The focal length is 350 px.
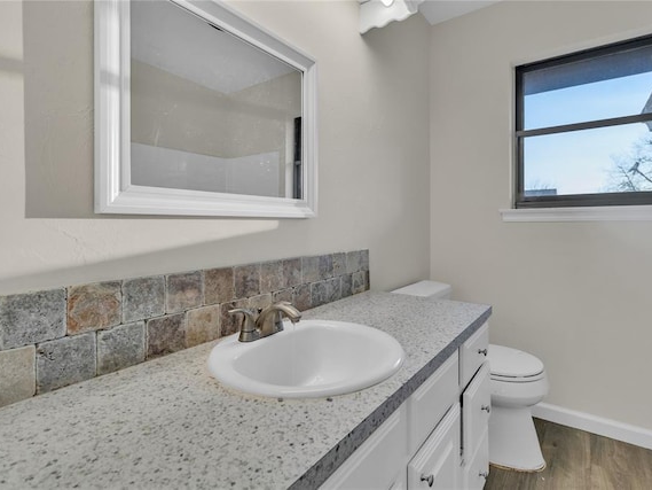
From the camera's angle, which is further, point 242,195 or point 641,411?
point 641,411

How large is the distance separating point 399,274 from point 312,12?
4.33ft

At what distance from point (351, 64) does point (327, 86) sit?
236 mm

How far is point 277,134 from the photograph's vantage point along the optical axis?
1175 mm

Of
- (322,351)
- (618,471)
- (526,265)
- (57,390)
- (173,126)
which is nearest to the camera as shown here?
(57,390)

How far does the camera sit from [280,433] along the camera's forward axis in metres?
0.52

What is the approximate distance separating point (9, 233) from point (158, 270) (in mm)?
277

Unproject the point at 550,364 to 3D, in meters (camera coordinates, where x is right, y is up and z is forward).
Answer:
(1.28, -0.68, 1.94)

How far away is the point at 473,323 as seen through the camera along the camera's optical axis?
1103 mm

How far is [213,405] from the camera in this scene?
0.61 m

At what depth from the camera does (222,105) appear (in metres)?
0.98

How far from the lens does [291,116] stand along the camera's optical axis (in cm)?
122

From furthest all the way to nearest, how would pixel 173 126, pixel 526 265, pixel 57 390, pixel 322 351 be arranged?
pixel 526 265, pixel 322 351, pixel 173 126, pixel 57 390

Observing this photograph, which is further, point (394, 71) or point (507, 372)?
point (394, 71)

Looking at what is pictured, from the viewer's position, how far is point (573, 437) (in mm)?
1781

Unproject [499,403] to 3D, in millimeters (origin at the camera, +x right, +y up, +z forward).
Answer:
(812, -739, 1598)

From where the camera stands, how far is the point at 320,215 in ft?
4.49

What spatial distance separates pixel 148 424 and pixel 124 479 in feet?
0.42

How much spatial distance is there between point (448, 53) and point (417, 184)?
90 centimetres

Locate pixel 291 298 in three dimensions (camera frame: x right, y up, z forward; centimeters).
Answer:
(-12, -19, 120)

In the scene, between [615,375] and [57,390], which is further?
[615,375]

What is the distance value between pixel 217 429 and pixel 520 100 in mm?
2367

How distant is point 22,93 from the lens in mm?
637
